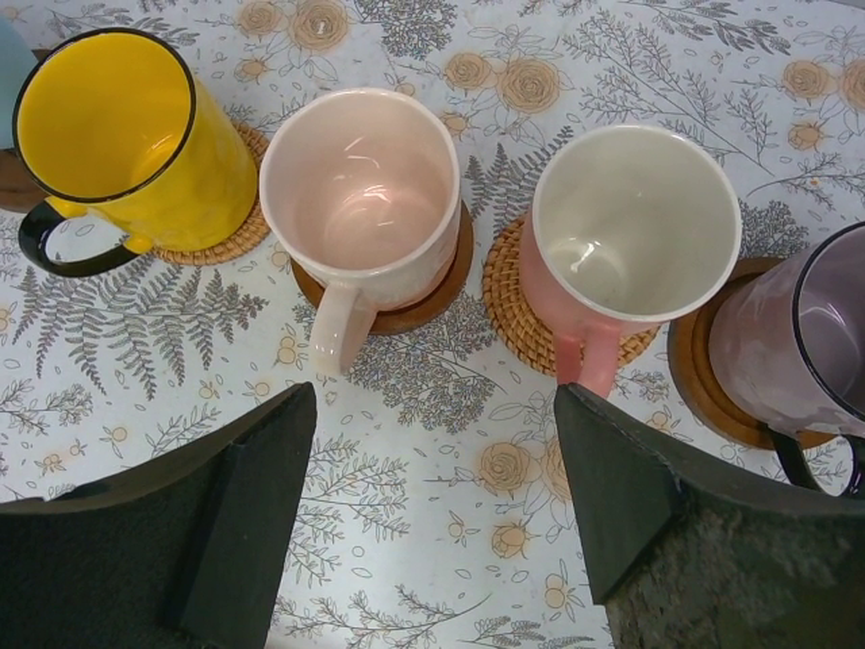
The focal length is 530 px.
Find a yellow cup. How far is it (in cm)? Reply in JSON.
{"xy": [125, 138], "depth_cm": 29.7}
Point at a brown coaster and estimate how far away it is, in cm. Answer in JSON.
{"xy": [527, 337], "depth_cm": 30.4}
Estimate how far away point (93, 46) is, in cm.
25.0
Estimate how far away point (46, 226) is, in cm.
24.3
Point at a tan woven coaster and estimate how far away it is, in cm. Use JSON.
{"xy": [253, 230], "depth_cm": 31.8}
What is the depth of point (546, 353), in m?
0.302
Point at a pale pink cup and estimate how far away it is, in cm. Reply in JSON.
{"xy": [631, 233], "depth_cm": 28.0}
